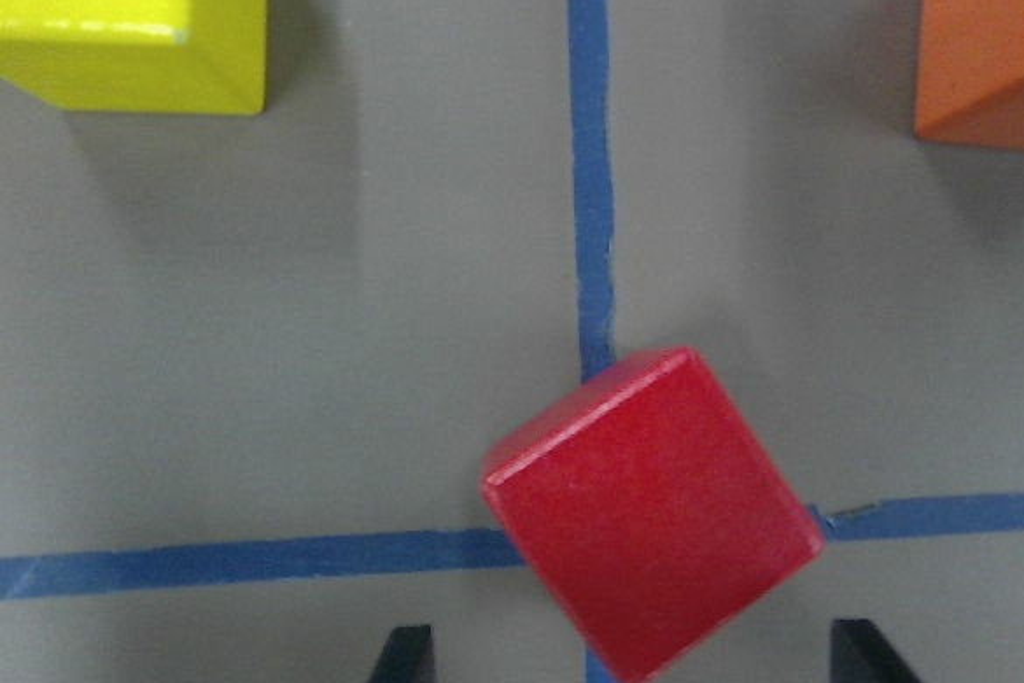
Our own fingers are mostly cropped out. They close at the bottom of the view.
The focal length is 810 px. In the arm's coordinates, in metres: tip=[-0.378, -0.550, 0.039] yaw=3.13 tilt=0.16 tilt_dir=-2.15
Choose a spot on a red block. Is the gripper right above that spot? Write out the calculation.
Red block: pixel (652, 512)
Spot straight below the gripper: (627, 655)
Error right in the image ≈ 0.005 m
Error up in the image ≈ 0.029 m
Image right, in the arm's axes = (cos(yaw), sin(yaw)) = (cos(3.13), sin(3.13)) = (-1.000, 0.012)
Image up, in the arm's axes = (-sin(yaw), cos(yaw)) = (-0.012, -1.000)
Move = error right × image right + error up × image up = 0.005 × (-1.000, 0.012) + 0.029 × (-0.012, -1.000) = (-0.005, -0.029) m
Goal = tip + move = (-0.378, -0.550) + (-0.005, -0.029) = (-0.383, -0.579) m
Length of the move = √((-0.005)² + (-0.029)²) = 0.029 m
Lined up (within 0.02 m)? 0.029 ≥ 0.02, so no
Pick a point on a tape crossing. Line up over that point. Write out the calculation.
Tape crossing: pixel (476, 549)
Spot straight below the gripper: (627, 655)
Error right in the image ≈ -0.030 m
Error up in the image ≈ 0.014 m
Image right, in the arm's axes = (cos(yaw), sin(yaw)) = (cos(3.13), sin(3.13)) = (-1.000, 0.012)
Image up, in the arm's axes = (-sin(yaw), cos(yaw)) = (-0.012, -1.000)
Move = error right × image right + error up × image up = -0.030 × (-1.000, 0.012) + 0.014 × (-0.012, -1.000) = (0.030, -0.014) m
Goal = tip + move = (-0.378, -0.550) + (0.030, -0.014) = (-0.348, -0.564) m
Length of the move = √(0.030² + (-0.014)²) = 0.033 m
Lined up before the move (within 0.02 m)? 0.033 ≥ 0.02, so no
